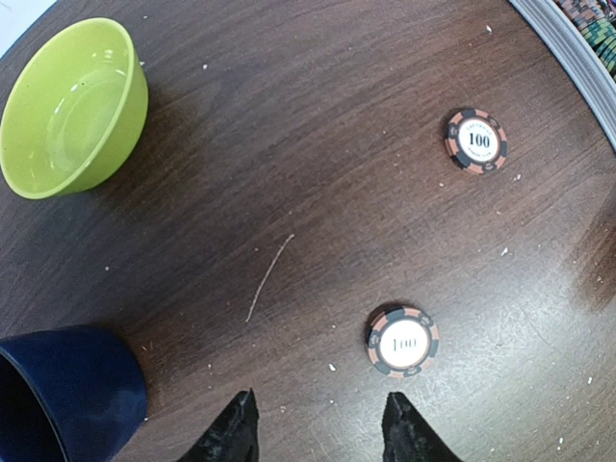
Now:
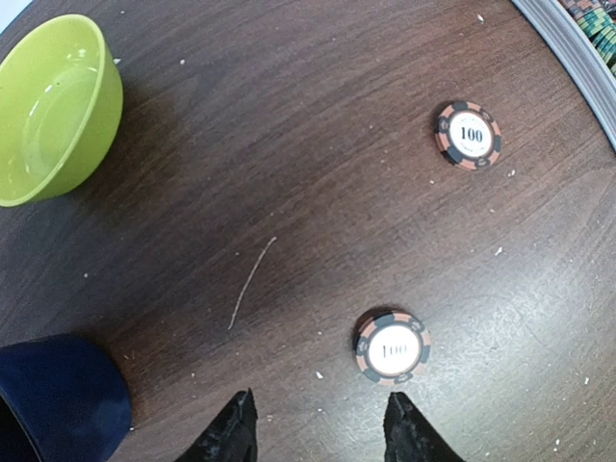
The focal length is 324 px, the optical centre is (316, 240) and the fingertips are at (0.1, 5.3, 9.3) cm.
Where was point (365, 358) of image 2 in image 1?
[376, 351]
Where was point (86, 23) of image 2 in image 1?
[114, 27]
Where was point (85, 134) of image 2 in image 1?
[114, 132]
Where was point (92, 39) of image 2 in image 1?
[120, 43]
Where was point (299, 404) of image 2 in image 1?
[312, 396]
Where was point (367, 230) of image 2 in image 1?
[380, 229]
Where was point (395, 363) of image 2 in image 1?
[405, 356]
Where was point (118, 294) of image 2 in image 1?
[139, 286]
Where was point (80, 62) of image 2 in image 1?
[107, 63]
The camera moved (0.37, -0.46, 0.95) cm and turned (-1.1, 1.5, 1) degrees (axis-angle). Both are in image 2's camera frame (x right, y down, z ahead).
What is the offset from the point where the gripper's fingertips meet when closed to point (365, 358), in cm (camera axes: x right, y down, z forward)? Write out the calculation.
In image 1: (376, 351)
Lens distortion: small
With the camera's turn undone = (376, 351) rotated by (1.1, -1.5, -1) degrees = (369, 343)
Parallax in y = 343 - 358 = -15 px
Pixels from centre = 343 - 240 = 103 px
Depth = (focal length * move down - pixels from centre * move ahead) / parallax = (324 * (-0.46) - 103 * 0.95) / (-15) = (-149.04 - 97.85) / (-15) = -246.89 / (-15) = 16.5 cm
Right of the camera: about 2.6 cm
Down from the camera: about 6.3 cm
Offset = (right, down, depth) - fingertips = (2.6, 6.3, 16.5) - (0.1, 5.3, 9.3) = (2.5, 1.0, 7.2) cm
If I closed now, would that point be between the fingertips? no
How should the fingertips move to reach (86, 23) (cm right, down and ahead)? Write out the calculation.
In image 1: (114, 27)
Lens distortion: too large to triangulate
Estimated depth: about 11.6 cm
Right of the camera: about -12.3 cm
Down from the camera: about -11.6 cm
Offset = (right, down, depth) - fingertips = (-12.3, -11.6, 11.6) - (0.1, 5.3, 9.3) = (-12.4, -16.9, 2.3) cm
If I closed now, would that point be between the fingertips? no
